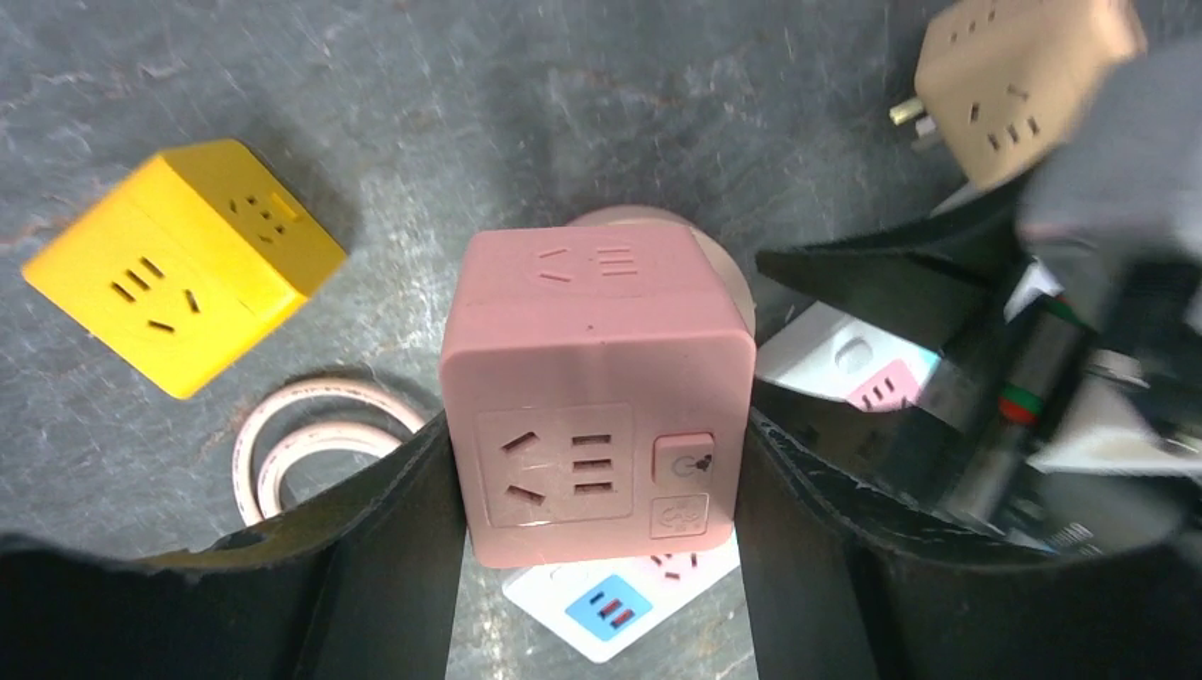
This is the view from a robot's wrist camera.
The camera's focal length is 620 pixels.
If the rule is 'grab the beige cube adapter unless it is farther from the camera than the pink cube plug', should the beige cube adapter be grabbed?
no
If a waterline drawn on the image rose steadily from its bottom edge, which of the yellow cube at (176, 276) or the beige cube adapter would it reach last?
the beige cube adapter
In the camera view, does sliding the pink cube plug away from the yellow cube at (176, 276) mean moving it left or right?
right
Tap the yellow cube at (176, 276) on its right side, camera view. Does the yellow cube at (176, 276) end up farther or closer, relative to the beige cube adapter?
farther
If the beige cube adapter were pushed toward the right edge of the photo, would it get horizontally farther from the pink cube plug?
yes
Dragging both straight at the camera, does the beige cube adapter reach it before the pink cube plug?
no
